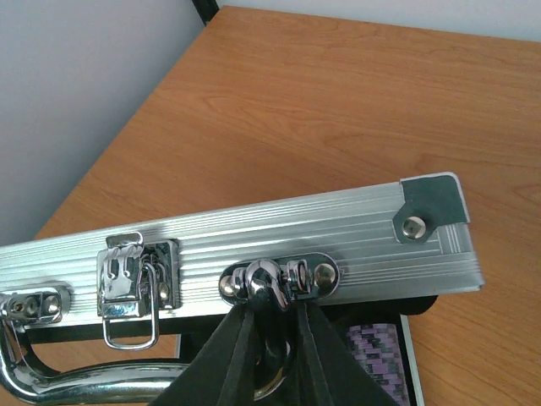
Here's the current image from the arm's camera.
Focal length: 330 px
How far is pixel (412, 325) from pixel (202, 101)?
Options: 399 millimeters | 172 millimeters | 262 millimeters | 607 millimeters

399 millimeters

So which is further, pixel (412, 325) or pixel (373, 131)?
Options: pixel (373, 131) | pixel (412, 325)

pixel (373, 131)

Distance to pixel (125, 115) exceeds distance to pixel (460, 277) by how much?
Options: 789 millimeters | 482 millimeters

482 millimeters

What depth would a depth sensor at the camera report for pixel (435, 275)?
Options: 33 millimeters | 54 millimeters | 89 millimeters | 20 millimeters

89 millimeters

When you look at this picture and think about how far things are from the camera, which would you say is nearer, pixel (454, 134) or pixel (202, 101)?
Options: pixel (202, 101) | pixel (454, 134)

pixel (454, 134)

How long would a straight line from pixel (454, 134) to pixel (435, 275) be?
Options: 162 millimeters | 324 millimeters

324 millimeters

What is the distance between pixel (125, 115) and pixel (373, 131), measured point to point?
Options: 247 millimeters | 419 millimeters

419 millimeters

